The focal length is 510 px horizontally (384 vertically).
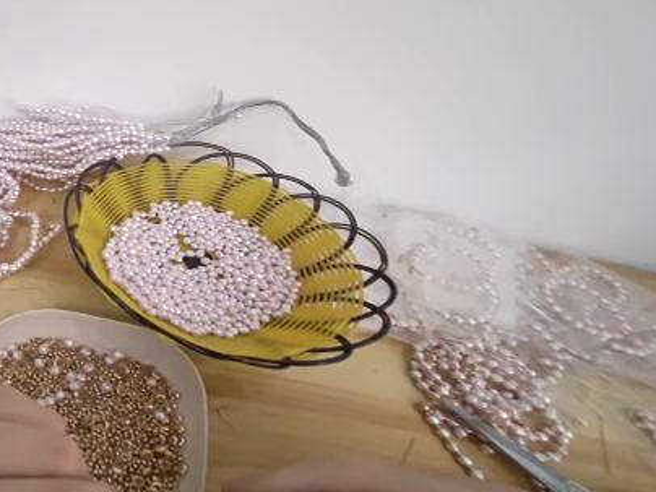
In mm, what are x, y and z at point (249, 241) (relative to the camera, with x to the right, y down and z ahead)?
(-52, -1, 416)

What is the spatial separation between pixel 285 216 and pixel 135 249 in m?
0.130

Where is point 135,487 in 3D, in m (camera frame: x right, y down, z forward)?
(-0.091, 0.161, 0.273)

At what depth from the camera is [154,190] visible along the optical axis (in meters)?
0.393

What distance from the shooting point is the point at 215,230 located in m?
0.406

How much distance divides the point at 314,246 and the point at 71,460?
0.963 ft

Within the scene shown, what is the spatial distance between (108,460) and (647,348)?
423 millimetres

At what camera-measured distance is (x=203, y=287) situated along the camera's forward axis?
363mm

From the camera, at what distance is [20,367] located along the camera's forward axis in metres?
0.272

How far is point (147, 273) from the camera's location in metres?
0.341

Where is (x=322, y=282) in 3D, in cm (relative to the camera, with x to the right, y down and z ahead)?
(-0.4, 3.3, 40.4)

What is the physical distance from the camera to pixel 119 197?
0.364m

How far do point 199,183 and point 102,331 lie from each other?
175 millimetres

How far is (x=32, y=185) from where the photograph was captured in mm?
360

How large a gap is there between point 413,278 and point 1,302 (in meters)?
0.306

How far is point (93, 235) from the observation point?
321 millimetres

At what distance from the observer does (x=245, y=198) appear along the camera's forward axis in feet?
1.401
